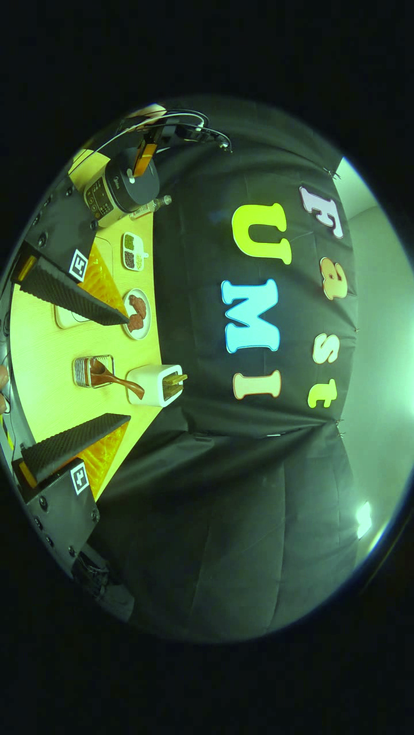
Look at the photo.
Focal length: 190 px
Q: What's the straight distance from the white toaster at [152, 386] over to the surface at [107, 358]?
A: 20.0 centimetres
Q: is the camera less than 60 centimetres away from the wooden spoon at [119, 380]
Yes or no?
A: yes
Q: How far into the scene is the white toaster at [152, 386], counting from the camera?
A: 56.3 centimetres
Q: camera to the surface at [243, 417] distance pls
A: 108.3 centimetres
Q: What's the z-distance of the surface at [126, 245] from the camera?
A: 50.0 centimetres
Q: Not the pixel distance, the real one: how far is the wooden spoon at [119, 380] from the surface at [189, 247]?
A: 71.9 centimetres
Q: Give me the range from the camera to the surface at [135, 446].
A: 99.4 centimetres
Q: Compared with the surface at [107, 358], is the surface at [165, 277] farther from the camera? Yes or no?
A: yes
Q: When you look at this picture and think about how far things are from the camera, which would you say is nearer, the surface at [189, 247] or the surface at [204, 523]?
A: the surface at [204, 523]
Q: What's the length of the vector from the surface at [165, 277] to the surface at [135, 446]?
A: 98.7 centimetres
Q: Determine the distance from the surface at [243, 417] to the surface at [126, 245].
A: 112.3 centimetres
